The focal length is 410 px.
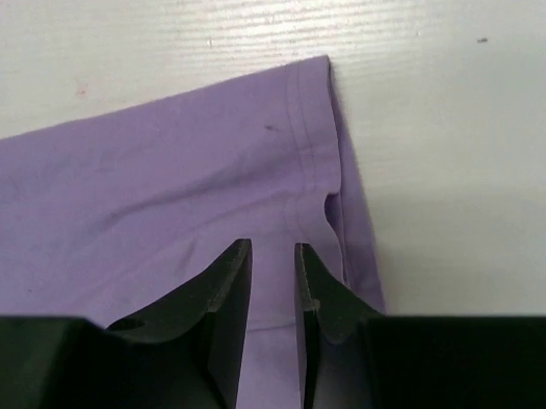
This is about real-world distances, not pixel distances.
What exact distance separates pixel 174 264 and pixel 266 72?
0.378ft

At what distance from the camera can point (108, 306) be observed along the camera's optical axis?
243mm

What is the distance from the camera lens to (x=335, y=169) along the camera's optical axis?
200 millimetres

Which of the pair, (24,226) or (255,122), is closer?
(255,122)

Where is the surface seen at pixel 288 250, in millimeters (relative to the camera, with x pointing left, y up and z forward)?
(-8, -24, 215)

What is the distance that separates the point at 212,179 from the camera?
0.22 m

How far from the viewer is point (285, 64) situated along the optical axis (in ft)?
0.65

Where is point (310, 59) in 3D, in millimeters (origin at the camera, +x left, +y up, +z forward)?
(-17, 67, 188)

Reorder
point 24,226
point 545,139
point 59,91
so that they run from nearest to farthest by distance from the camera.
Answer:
point 545,139, point 59,91, point 24,226

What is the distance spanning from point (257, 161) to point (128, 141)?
7.3 cm

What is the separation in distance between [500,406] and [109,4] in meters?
0.24

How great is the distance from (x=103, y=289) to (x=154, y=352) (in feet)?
0.70

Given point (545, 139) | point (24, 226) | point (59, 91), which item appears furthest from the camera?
point (24, 226)

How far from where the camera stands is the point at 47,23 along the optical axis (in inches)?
8.64

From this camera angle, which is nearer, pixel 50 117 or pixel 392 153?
pixel 392 153

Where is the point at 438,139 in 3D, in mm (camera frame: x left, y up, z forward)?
(-78, 31, 190)

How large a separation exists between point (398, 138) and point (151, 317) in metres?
0.15

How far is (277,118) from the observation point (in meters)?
0.20

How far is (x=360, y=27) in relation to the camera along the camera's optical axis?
0.618ft

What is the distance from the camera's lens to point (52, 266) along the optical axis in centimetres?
24.9

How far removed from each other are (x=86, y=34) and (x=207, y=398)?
0.20 m

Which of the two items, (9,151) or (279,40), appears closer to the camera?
(279,40)

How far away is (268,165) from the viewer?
20.7 centimetres
